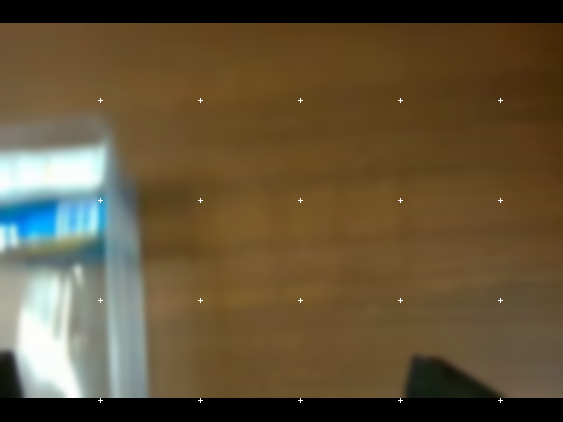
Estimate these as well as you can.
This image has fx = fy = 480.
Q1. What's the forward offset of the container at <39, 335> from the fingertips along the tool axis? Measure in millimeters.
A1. 265 millimeters

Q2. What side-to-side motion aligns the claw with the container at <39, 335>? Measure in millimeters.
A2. Left: 169 millimeters

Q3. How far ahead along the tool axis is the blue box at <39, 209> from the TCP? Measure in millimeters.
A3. 265 millimeters

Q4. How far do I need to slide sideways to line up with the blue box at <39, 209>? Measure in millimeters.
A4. Left: 149 millimeters

